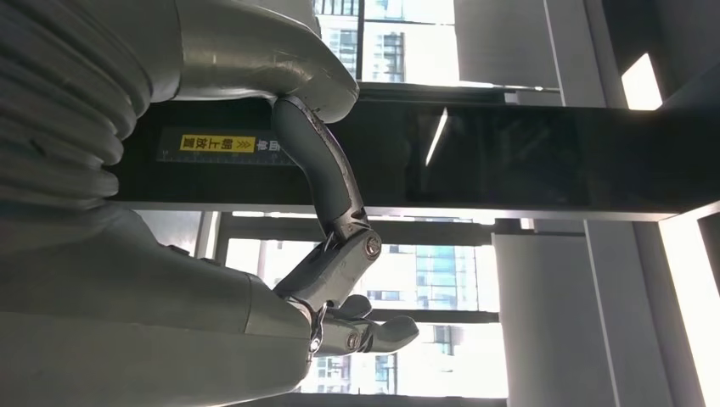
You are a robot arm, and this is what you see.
The depth at point (x=575, y=320) is seven feet.
Of point (x=531, y=285) and point (x=621, y=201), the one nearer the lens is point (x=621, y=201).
In this image, the depth of point (x=597, y=387) is roughly seven feet.
